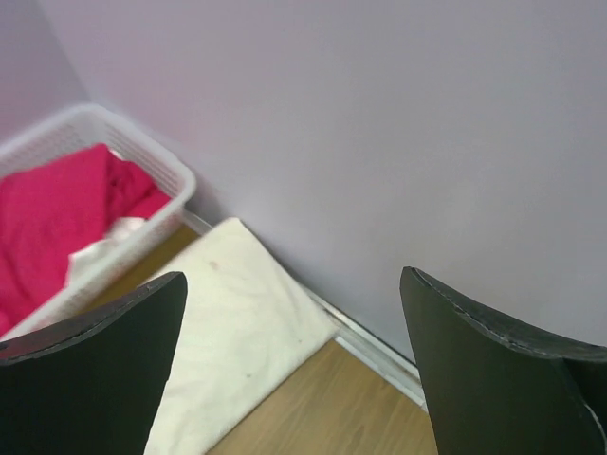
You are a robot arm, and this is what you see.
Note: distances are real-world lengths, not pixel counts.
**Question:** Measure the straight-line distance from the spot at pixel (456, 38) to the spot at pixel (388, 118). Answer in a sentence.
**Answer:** It's about 6.9 centimetres.

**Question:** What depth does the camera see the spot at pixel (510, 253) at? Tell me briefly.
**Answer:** Maybe 27.7 centimetres.

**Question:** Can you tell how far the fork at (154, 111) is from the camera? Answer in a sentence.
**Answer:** I don't see a fork.

